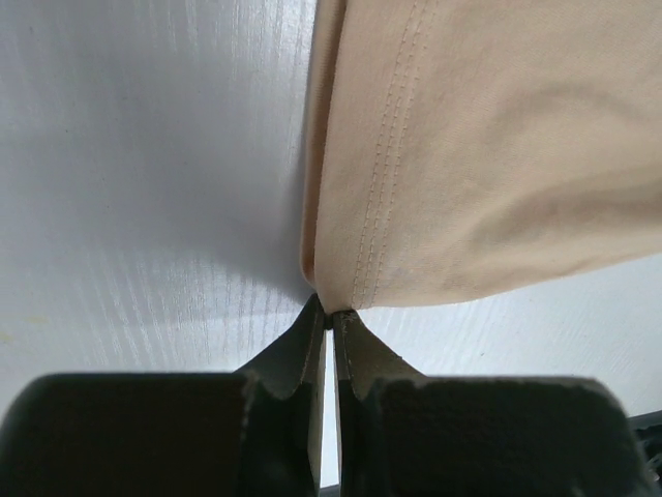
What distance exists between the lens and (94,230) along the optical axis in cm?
11.1

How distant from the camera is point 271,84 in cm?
10.2

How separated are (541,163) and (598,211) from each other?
1.59 inches

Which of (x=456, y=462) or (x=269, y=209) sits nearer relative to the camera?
(x=456, y=462)

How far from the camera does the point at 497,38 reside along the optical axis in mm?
115

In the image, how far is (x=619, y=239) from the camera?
16.8 centimetres

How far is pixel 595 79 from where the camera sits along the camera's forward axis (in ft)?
0.42

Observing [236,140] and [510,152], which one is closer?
[236,140]

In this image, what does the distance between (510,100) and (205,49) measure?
92 millimetres

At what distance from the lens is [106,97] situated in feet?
0.31

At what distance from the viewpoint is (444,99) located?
0.396 ft

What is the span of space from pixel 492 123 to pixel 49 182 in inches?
5.05

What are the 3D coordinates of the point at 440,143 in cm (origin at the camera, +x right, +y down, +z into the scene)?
(3.4, -3.7, 12.7)

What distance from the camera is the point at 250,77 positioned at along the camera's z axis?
3.91 inches

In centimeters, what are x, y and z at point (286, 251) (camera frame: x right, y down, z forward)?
(-1.5, -0.3, 13.2)

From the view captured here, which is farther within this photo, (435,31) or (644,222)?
(644,222)

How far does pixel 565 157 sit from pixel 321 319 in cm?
10.6
